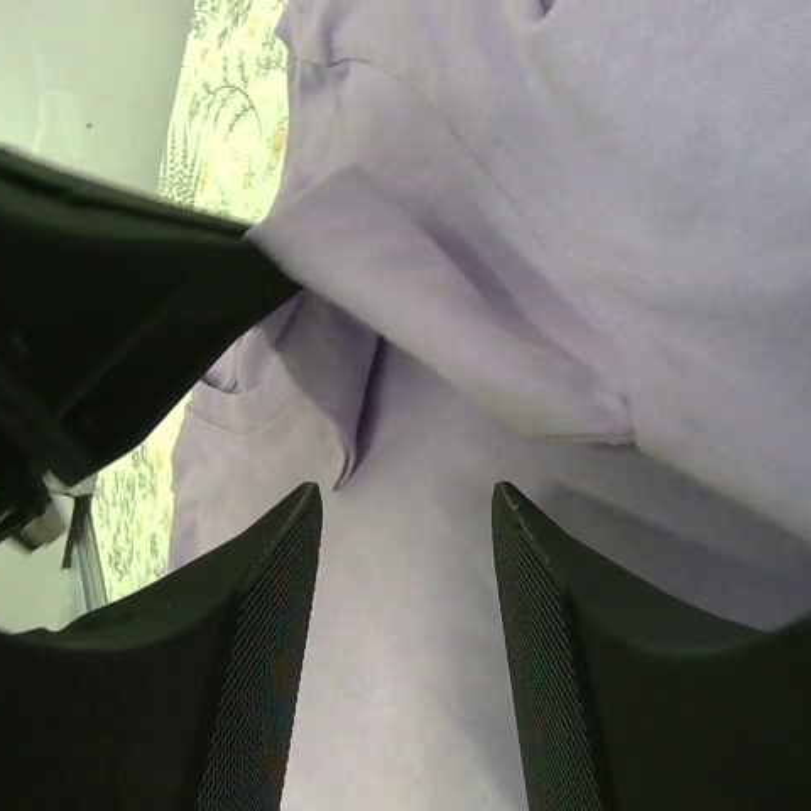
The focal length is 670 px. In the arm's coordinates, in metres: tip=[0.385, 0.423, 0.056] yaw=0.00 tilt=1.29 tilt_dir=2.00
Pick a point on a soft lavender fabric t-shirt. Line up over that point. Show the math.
Soft lavender fabric t-shirt: pixel (576, 228)
Where the gripper would land: (510, 503)
Error right in the picture ≈ 0.029 m
Error up in the picture ≈ 0.061 m
Picture right, in the arm's axes = (cos(yaw), sin(yaw)) = (cos(0.00), sin(0.00)) = (1.000, 0.000)
Picture up, in the arm's axes = (-sin(yaw), cos(yaw)) = (0.000, 1.000)
Move = error right · picture right + error up · picture up = 0.029 · (1.000, 0.000) + 0.061 · (0.000, 1.000) = (0.029, 0.061) m
New position = tip + move = (0.385, 0.423) + (0.029, 0.061) = (0.414, 0.484) m
Distance to move = √(0.029² + 0.061²) = 0.068 m
Already lined up (within 0.02 m)? 0.068 ≥ 0.02, so no
